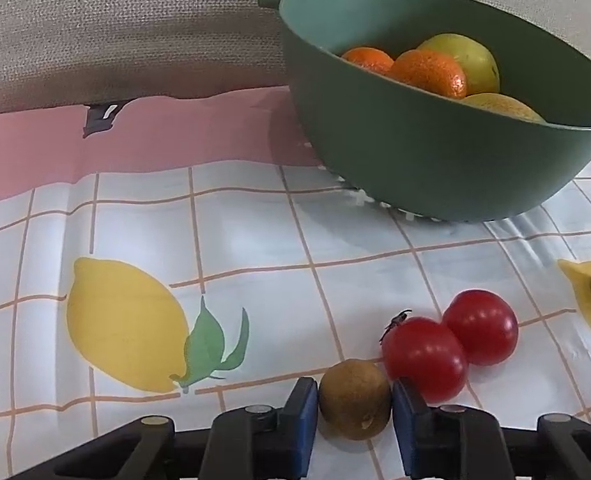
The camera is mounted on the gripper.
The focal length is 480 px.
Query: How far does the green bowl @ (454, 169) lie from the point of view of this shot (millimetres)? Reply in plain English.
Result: Seen from the camera, the green bowl @ (454, 169) lies at a depth of 190 millimetres.
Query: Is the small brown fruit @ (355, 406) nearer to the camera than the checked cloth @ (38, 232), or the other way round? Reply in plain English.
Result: In the comparison between the checked cloth @ (38, 232) and the small brown fruit @ (355, 406), the closer to the camera is the small brown fruit.
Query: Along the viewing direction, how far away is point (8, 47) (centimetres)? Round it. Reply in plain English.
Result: The estimated depth of point (8, 47) from the camera is 28 centimetres.
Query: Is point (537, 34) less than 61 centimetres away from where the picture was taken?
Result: Yes.
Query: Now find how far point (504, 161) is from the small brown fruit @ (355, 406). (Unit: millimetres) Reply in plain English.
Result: The distance from the small brown fruit @ (355, 406) to point (504, 161) is 116 millimetres.
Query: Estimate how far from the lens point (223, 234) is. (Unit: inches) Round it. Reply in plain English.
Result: Along the camera's viewing axis, point (223, 234) is 9 inches out.
